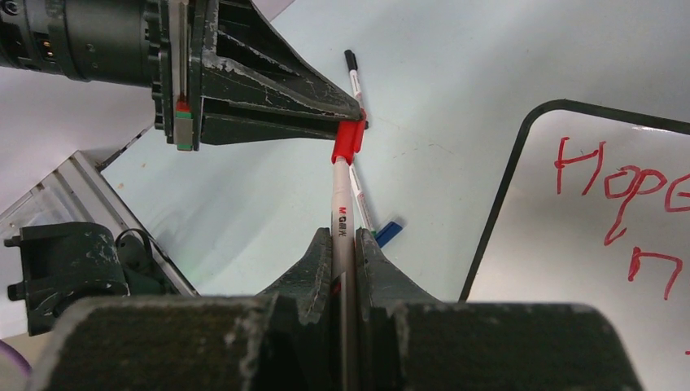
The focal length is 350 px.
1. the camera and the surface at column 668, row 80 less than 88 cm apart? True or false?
True
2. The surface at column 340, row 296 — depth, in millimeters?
Approx. 107 mm
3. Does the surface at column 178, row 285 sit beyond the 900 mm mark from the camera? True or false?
False
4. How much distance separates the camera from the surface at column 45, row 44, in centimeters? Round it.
Approx. 15 cm
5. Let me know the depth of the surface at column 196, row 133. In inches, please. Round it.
Approx. 7 in
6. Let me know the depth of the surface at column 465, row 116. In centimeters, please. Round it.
Approx. 43 cm
